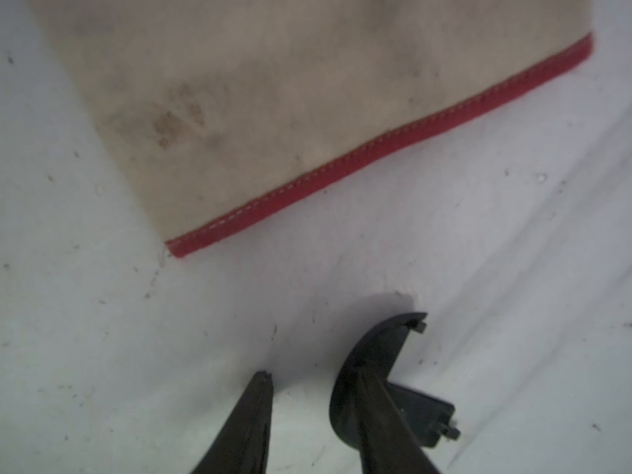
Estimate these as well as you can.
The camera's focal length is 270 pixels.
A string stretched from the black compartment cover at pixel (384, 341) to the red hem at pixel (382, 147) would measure 6 centimeters.
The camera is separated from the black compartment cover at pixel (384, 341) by 10 centimeters.
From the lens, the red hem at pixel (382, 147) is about 8 centimeters away.
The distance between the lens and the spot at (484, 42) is 7 centimeters.
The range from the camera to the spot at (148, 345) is 9 centimeters.
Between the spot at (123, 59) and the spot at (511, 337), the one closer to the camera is the spot at (123, 59).
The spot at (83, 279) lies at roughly 9 centimeters from the camera.
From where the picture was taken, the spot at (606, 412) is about 11 centimeters away.
